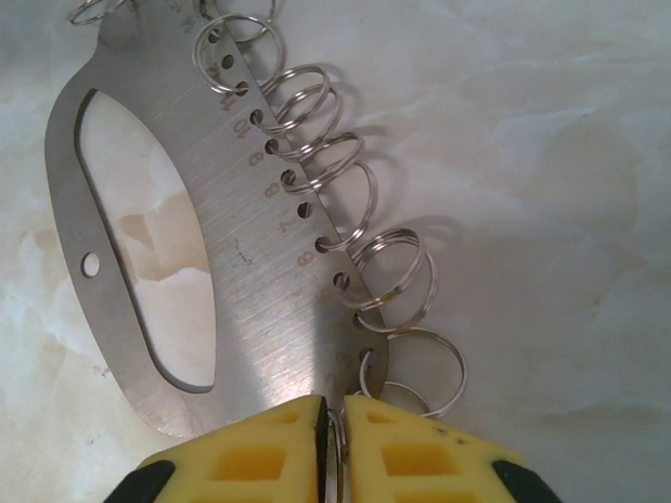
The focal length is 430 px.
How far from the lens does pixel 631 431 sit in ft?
0.28

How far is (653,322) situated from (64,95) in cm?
18.3

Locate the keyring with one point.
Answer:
[325, 245]

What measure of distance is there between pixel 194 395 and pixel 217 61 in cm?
9.6

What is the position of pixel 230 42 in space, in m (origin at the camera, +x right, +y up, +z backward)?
(-0.031, 0.061, -0.124)

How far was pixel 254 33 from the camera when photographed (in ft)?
0.41

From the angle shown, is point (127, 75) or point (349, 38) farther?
point (127, 75)

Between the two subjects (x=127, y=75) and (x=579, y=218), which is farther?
(x=127, y=75)

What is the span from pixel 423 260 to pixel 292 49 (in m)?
0.07

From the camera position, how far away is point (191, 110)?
0.13 m

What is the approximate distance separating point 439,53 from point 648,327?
78mm

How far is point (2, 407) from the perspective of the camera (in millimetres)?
136

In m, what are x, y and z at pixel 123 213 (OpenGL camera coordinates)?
(-0.066, 0.012, -0.131)

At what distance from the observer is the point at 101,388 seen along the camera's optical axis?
0.12 meters

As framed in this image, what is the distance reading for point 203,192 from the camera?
123mm

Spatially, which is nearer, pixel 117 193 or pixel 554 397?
pixel 554 397

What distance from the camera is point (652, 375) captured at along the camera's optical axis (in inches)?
3.33

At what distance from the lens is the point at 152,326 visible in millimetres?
122
